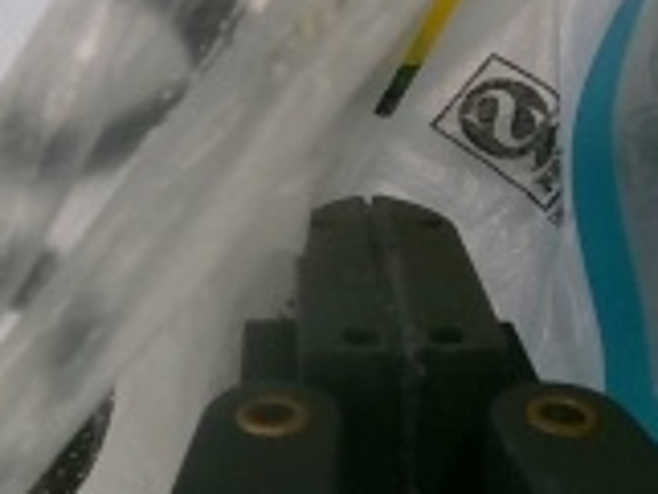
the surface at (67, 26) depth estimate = 10.5 centimeters
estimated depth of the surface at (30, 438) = 10.1 centimeters
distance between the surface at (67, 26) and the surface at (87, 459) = 5.2 centimeters
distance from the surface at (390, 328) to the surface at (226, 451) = 2.2 centimeters
